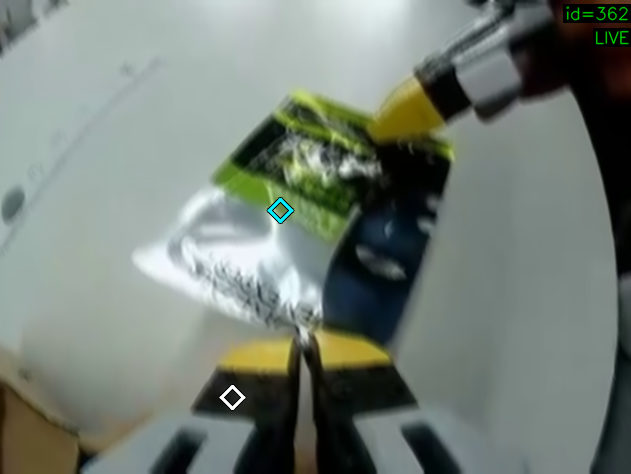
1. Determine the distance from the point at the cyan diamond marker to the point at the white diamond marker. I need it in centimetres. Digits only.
10.0
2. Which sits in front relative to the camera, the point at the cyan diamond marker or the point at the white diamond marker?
point at the white diamond marker
